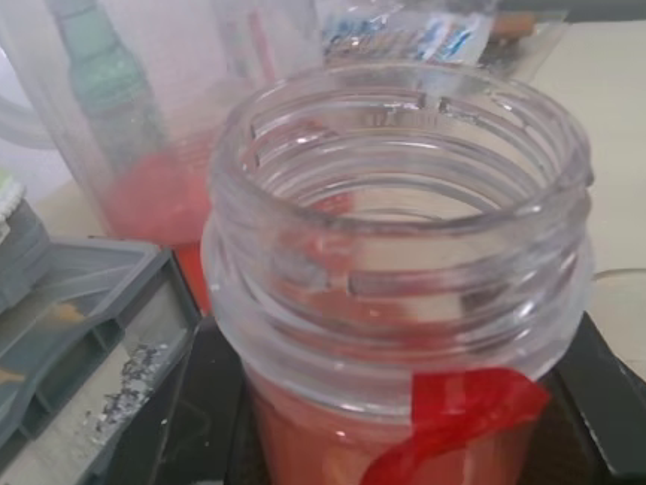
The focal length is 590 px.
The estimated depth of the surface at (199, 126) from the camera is 29.4 cm.
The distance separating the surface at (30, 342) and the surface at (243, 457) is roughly 22.9 cm.
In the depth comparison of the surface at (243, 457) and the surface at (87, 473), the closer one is the surface at (243, 457).
